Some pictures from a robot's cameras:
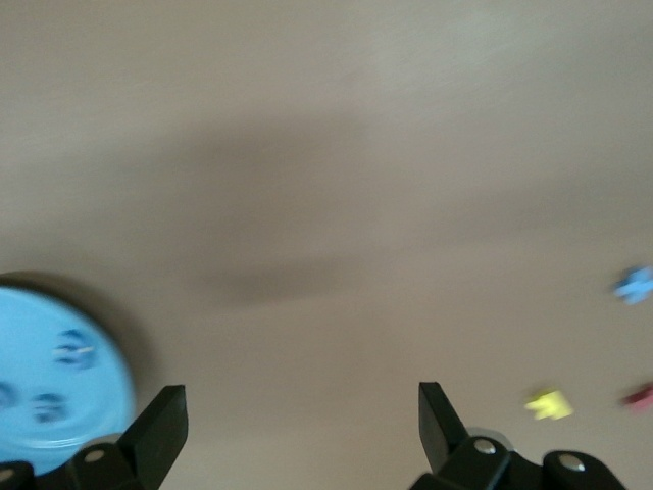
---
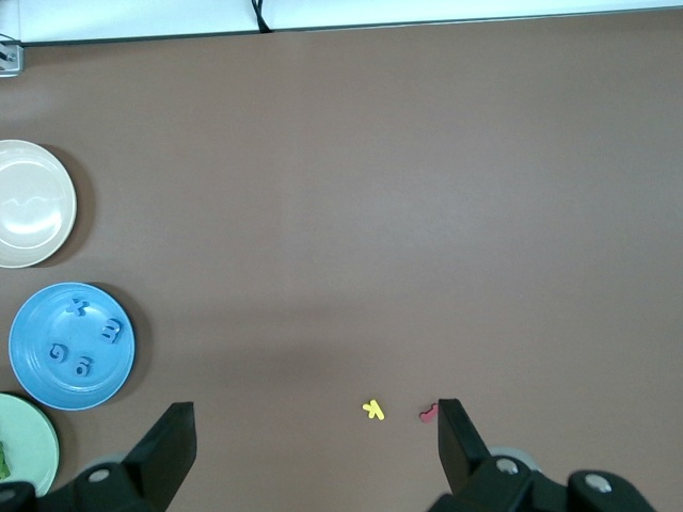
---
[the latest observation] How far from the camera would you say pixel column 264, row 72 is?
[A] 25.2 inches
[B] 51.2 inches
A
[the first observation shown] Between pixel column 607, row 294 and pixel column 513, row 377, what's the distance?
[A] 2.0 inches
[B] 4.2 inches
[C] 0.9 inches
B
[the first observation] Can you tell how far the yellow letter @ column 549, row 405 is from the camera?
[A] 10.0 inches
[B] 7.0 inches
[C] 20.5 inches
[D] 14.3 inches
D
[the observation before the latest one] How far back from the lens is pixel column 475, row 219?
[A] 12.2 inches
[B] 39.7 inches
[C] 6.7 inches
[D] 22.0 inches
A
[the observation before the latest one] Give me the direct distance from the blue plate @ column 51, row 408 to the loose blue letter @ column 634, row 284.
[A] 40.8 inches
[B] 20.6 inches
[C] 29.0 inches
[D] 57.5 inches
B
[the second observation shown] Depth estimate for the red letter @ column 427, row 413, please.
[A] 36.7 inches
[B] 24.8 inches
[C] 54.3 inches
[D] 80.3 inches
B
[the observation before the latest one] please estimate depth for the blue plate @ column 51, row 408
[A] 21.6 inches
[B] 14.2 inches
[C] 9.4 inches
B
